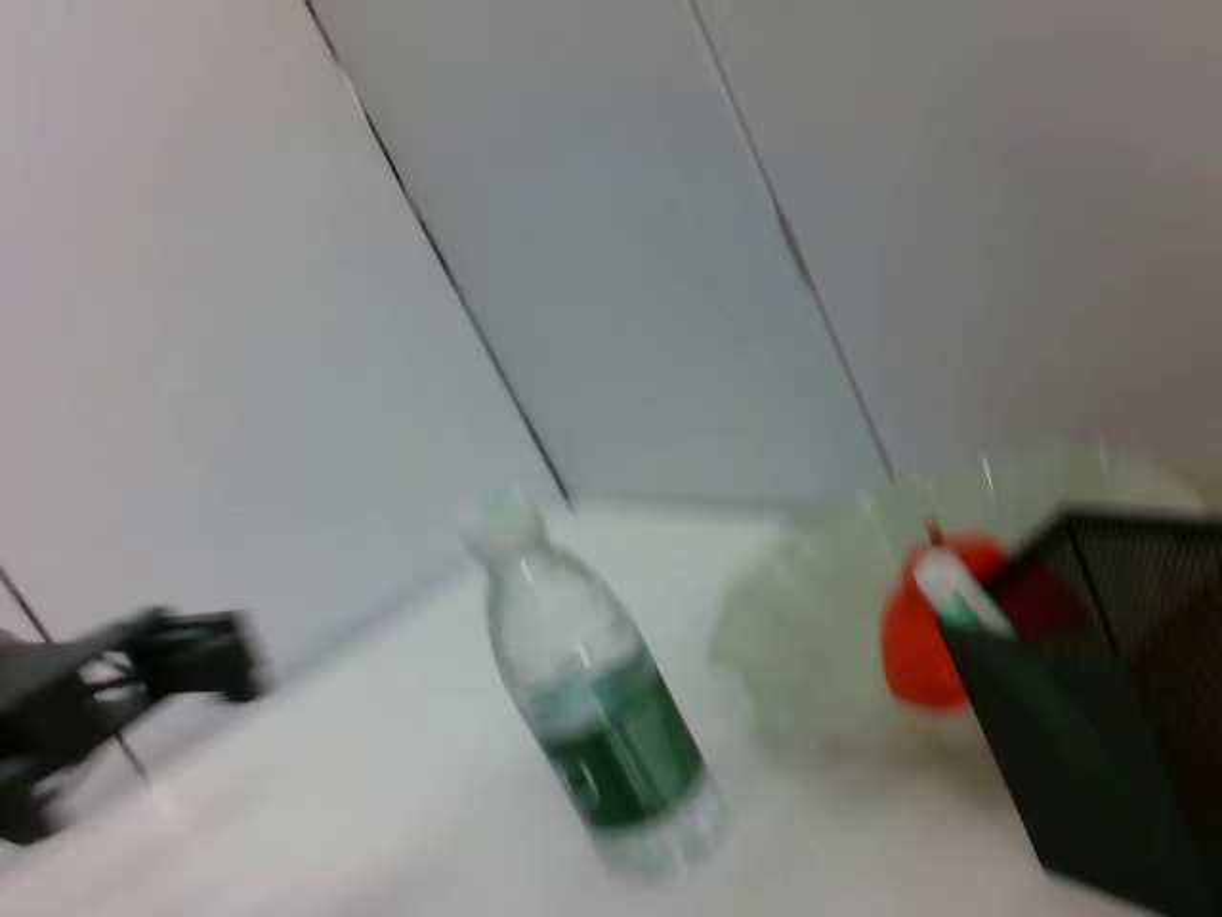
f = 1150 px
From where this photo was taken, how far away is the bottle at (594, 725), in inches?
Close to 18.3 inches.
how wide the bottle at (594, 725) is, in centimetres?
5.8 centimetres
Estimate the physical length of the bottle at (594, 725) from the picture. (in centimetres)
It's about 17.3 centimetres long.
